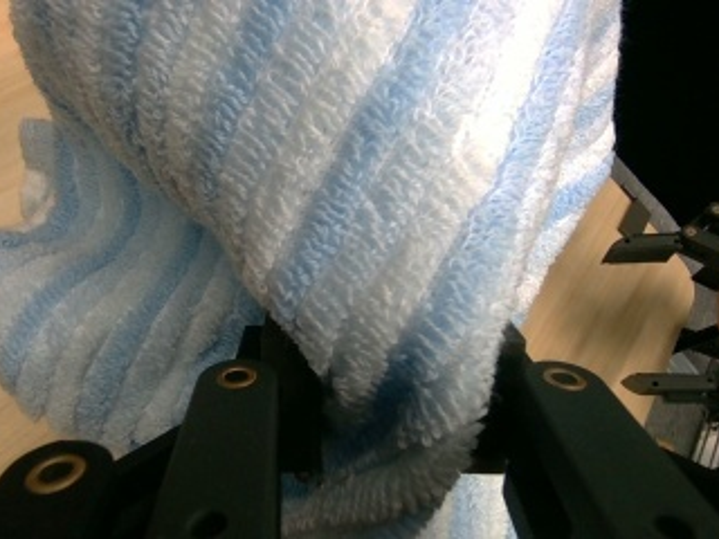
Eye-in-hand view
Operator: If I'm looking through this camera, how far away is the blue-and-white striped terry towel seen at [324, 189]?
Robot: 0.07 m.
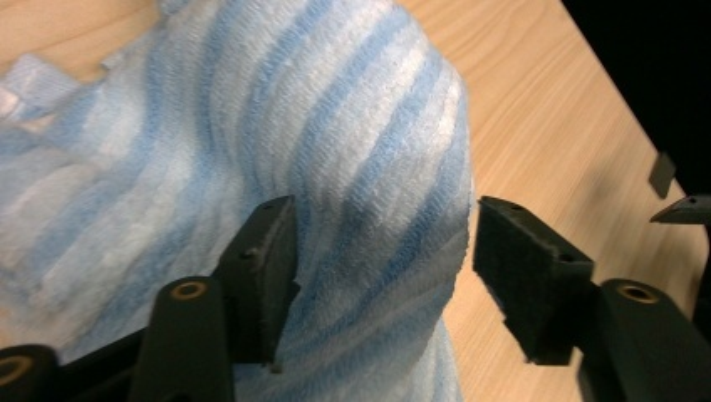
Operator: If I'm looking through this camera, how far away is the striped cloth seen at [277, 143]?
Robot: 0.11 m.
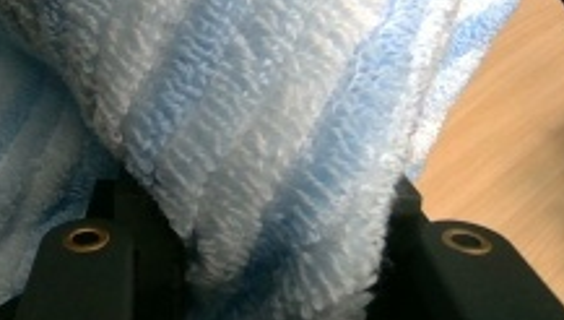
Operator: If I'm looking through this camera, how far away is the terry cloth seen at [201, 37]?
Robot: 0.07 m.
